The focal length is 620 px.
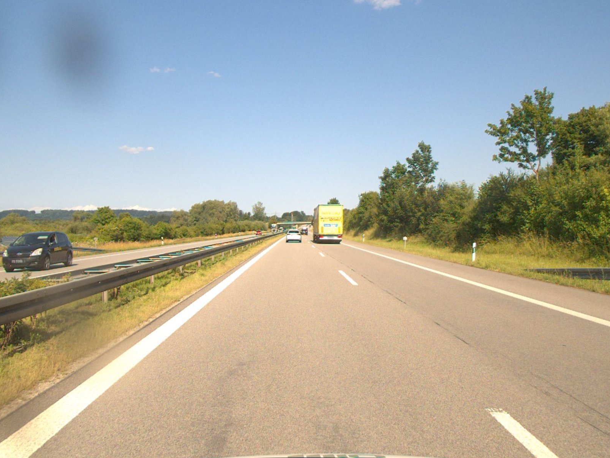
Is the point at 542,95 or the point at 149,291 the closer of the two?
the point at 149,291

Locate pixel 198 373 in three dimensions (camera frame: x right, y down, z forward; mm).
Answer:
(-1137, 1469, 6558)

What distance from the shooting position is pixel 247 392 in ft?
19.2

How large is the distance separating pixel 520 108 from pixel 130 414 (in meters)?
33.0

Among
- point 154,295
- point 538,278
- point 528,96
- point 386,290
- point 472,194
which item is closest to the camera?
point 154,295

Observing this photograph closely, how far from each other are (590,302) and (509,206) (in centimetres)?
2453

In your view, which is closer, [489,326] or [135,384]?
[135,384]

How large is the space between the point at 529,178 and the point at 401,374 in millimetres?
29537

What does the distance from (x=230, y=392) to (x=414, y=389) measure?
5.85ft

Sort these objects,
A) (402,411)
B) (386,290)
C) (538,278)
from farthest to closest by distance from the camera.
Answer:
(538,278)
(386,290)
(402,411)

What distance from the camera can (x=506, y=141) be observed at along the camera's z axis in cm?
3421

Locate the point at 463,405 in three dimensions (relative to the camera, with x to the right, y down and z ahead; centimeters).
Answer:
(142, 150, 551)

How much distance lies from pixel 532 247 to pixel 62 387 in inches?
1104

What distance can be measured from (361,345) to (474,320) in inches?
127

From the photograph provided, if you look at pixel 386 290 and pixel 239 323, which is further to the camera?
pixel 386 290

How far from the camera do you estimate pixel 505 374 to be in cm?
664

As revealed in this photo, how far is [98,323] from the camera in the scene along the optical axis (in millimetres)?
9486

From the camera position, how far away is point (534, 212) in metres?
32.7

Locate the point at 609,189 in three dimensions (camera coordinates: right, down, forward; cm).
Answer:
(1231, -153, 2489)

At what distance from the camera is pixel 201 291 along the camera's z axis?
14942 mm

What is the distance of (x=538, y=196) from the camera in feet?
109

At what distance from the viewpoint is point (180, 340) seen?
8.46 m

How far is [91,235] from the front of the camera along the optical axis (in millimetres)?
77839
